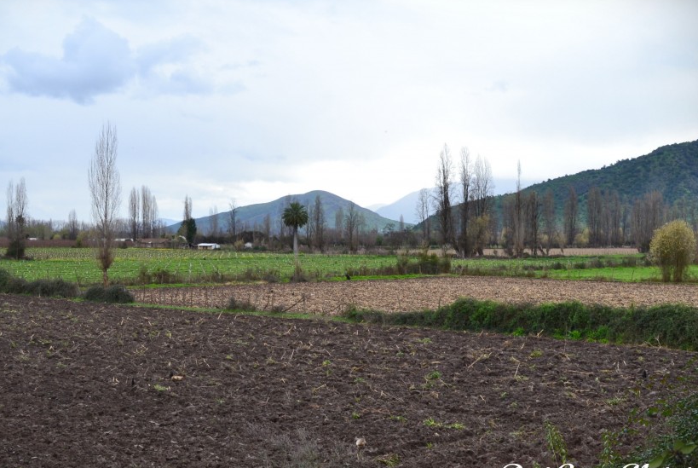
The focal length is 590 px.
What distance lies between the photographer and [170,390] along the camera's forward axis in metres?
9.25

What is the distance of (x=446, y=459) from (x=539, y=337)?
28.0 ft

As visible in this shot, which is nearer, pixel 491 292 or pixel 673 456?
pixel 673 456

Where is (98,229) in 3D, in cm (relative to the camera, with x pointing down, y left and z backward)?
(-18, 1119, -2593)

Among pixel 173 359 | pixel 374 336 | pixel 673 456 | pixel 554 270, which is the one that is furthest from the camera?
pixel 554 270

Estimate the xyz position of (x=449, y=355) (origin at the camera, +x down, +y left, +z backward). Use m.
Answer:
(2.47, -2.04, -12.10)

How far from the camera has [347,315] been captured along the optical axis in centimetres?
1753

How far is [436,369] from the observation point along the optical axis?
1083 cm

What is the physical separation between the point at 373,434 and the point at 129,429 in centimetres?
309

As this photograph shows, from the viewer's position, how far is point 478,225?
6269 cm

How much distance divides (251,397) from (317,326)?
6873mm

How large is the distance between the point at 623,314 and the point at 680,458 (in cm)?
1105

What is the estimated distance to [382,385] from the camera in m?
9.64

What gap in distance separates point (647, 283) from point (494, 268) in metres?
10.3

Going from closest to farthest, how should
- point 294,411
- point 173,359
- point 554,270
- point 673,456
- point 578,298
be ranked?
point 673,456 < point 294,411 < point 173,359 < point 578,298 < point 554,270

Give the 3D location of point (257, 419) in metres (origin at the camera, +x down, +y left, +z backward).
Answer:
(2.49, 1.22, -7.81)

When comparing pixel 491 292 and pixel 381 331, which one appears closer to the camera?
pixel 381 331

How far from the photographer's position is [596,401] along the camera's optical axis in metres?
8.56

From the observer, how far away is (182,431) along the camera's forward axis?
7.29 meters

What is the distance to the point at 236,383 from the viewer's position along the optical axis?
32.1ft

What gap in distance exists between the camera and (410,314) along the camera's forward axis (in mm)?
16892

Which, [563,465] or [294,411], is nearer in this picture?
[563,465]

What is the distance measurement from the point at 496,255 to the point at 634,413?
202 feet
